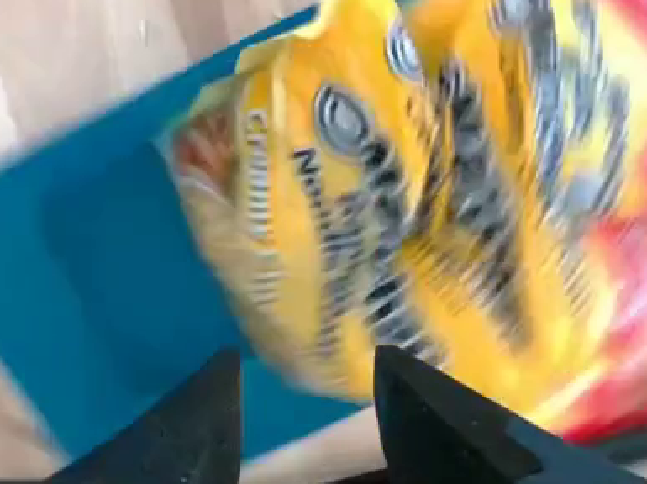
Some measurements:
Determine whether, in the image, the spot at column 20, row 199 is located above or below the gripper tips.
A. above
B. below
A. above
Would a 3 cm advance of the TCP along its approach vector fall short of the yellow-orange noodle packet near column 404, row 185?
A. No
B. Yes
B. Yes
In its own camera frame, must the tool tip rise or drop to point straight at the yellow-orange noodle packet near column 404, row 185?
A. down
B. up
B. up
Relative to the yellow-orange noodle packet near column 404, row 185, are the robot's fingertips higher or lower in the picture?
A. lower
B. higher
A. lower
